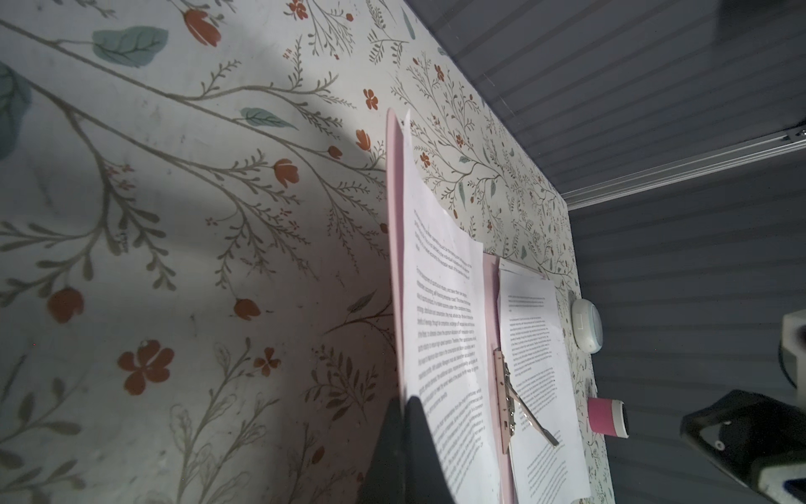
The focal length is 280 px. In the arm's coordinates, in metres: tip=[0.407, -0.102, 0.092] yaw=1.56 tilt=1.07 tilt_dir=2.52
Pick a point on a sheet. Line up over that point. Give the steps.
Sheet: pixel (550, 471)
Where the gripper would land: (289, 397)
Gap right in the image ~ 0.344 m
Gap up in the image ~ -0.105 m
Image right, in the arm's axes = (cos(yaw), sin(yaw)) = (cos(1.56), sin(1.56)) = (0.011, 1.000)
Image up, in the arm's axes = (-sin(yaw), cos(yaw)) = (-1.000, 0.011)
Move = gap right * image right + gap up * image up = 0.344 * (0.011, 1.000) + (-0.105) * (-1.000, 0.011) = (0.109, 0.343) m
Target = tip + move = (0.407, -0.102) + (0.109, 0.343) = (0.516, 0.241) m
Length of the move = sqrt(0.109**2 + 0.343**2) = 0.360 m
Lined up before the move (within 0.02 m)? 0.360 >= 0.02, so no
